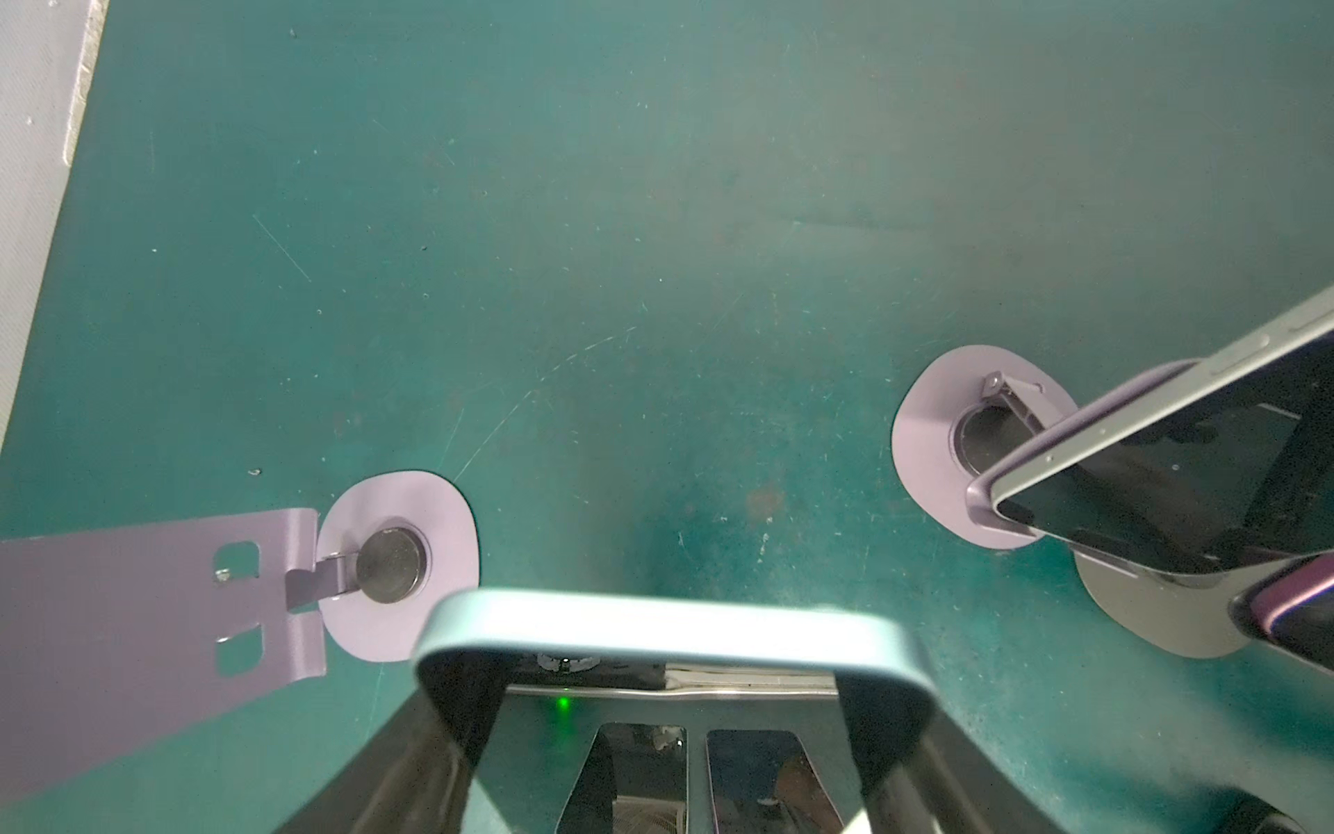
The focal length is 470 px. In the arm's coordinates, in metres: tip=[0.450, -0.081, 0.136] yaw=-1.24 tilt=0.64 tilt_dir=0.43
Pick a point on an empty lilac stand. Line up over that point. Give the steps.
Empty lilac stand: pixel (393, 570)
Going straight down, the gripper lands at: (674, 565)
Error right in the picture ≈ -0.135 m
Error up in the picture ≈ -0.002 m
Picture right, in the arm's axes = (cos(yaw), sin(yaw)) = (cos(-1.24), sin(-1.24)) = (0.325, -0.946)
Picture up, in the arm's axes = (-sin(yaw), cos(yaw)) = (0.946, 0.325)
Move = error right · picture right + error up · picture up = -0.135 · (0.325, -0.946) + (-0.002) · (0.946, 0.325) = (-0.046, 0.127) m
Target = tip + move = (0.450, -0.081) + (-0.046, 0.127) = (0.404, 0.046) m
Length of the move = √((-0.046)² + 0.127²) = 0.135 m
Lined up before the move (within 0.02 m)? 0.135 ≥ 0.02, so no
